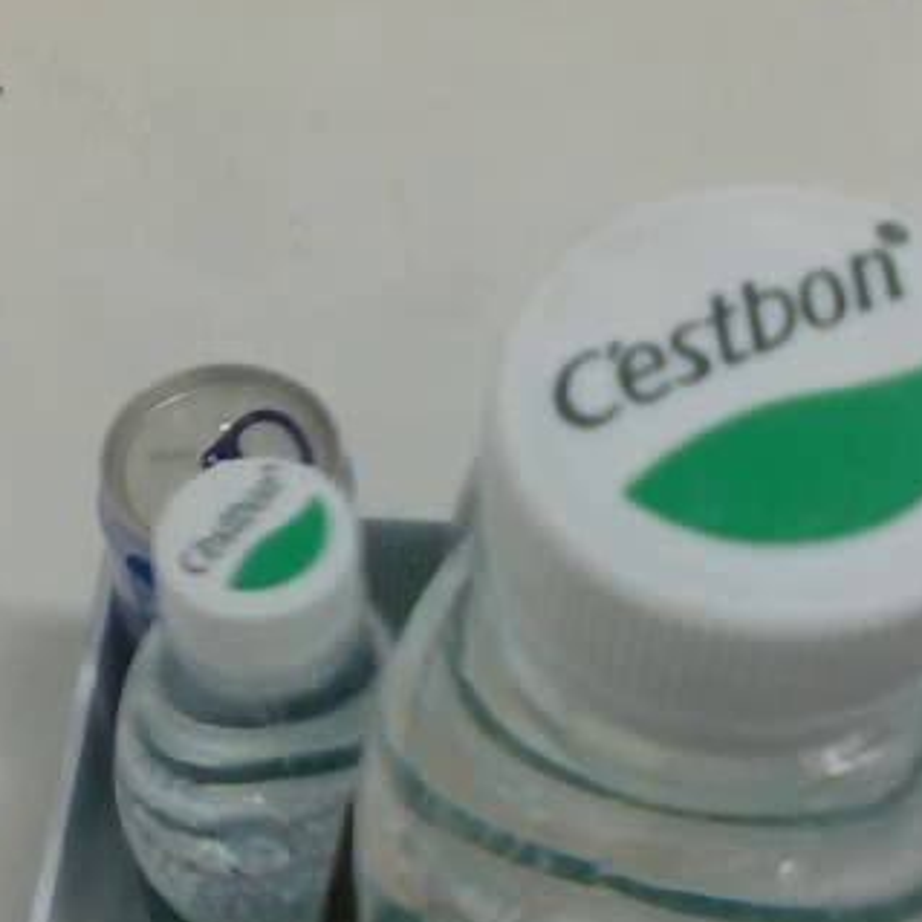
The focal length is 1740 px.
Quick one: is the ribbed white plastic cap at (261, 593) under 7.2 cm wide? (yes/no) Yes.
